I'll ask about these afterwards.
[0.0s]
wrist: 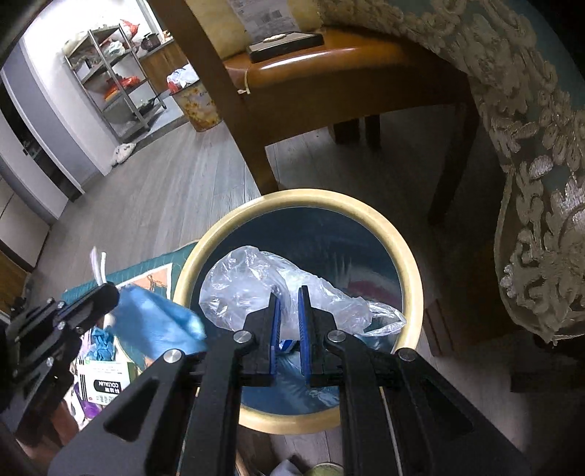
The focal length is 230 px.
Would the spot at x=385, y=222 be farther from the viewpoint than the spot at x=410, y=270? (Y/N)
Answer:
Y.
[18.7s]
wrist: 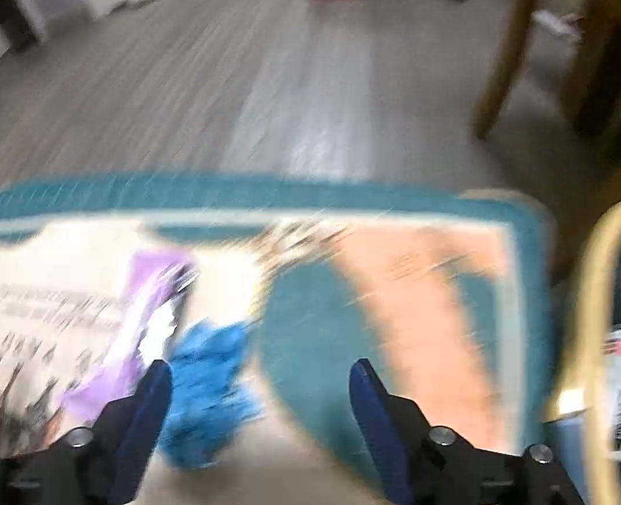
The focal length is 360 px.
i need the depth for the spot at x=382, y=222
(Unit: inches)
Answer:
Roughly 8.2 in from the viewpoint.
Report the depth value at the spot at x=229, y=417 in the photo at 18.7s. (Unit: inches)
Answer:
It's 6.0 in away.
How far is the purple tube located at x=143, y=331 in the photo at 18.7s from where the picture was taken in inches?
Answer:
About 6.6 in from the camera.
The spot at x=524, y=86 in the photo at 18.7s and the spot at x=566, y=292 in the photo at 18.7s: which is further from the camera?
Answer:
The spot at x=524, y=86 in the photo at 18.7s is the farther one.
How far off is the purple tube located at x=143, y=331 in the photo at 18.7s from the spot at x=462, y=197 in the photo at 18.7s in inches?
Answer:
~8.1 in
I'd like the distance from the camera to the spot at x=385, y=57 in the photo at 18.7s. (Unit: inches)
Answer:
27.7 in from the camera.
